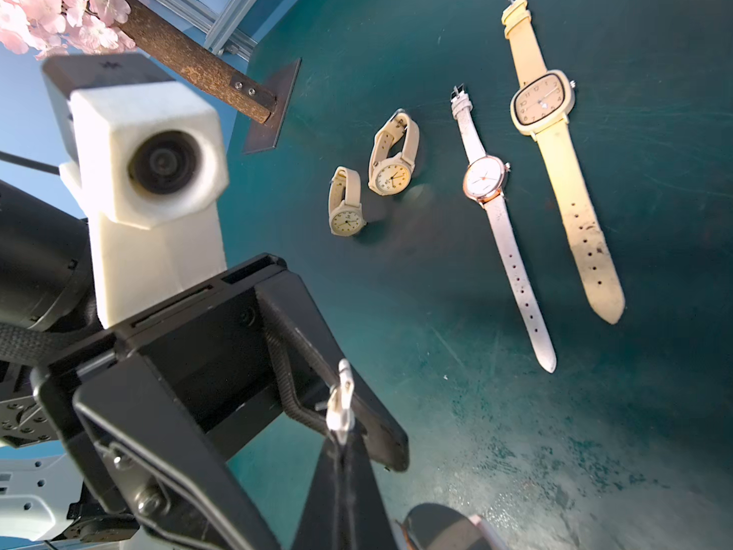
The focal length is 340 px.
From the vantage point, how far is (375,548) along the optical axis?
0.066 meters

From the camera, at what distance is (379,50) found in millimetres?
385

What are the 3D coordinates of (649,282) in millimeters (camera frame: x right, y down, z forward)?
(134, 3, 175)

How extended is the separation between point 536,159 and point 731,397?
14.3 centimetres

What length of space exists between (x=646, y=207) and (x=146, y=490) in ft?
0.809

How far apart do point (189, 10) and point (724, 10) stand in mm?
823

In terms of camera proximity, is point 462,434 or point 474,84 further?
point 474,84

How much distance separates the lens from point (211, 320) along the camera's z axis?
0.128 meters

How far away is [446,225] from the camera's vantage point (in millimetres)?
263

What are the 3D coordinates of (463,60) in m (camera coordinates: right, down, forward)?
(0.081, -0.170, 0.290)

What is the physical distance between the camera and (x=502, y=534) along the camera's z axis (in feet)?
0.625

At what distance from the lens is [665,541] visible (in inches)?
5.98

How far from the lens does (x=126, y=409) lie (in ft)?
0.325

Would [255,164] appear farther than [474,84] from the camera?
Yes

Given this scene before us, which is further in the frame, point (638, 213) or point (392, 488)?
point (392, 488)

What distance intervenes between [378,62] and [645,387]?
1.193ft

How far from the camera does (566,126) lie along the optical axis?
8.54 inches

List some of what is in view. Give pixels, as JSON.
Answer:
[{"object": "rose-gold case", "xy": [455, 548]}]
